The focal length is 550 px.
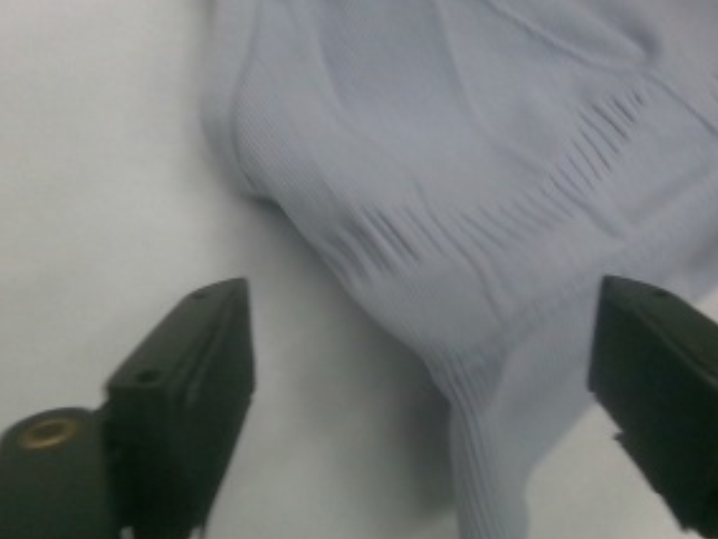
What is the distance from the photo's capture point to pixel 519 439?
16.7 centimetres

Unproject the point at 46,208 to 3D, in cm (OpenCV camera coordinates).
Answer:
(-8.2, -1.6, 14.5)

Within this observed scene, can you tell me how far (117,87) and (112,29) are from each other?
2.1 cm

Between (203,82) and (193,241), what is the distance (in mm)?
55

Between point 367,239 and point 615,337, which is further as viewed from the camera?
point 367,239

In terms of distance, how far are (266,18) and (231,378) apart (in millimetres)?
145

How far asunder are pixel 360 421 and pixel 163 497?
0.091 m

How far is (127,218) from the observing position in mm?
151

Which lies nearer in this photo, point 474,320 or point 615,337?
point 615,337

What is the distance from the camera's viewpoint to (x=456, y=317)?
0.169 meters

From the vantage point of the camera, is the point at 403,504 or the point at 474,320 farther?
the point at 474,320

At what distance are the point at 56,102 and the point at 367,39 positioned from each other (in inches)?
4.33

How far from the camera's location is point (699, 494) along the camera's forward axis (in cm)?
7.0

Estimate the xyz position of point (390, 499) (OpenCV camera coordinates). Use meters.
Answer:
(0.009, 0.063, 0.148)

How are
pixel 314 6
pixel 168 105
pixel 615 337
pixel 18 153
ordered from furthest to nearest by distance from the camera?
1. pixel 314 6
2. pixel 168 105
3. pixel 18 153
4. pixel 615 337

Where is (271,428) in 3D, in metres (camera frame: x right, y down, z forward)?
(-0.023, 0.042, 0.144)

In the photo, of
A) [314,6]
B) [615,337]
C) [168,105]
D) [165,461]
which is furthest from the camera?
[314,6]

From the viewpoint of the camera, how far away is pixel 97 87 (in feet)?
0.533

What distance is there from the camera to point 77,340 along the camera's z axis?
136 millimetres

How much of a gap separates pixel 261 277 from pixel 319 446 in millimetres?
50

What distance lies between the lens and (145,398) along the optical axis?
0.215ft

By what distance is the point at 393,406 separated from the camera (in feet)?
0.519

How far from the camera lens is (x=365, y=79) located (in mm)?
201
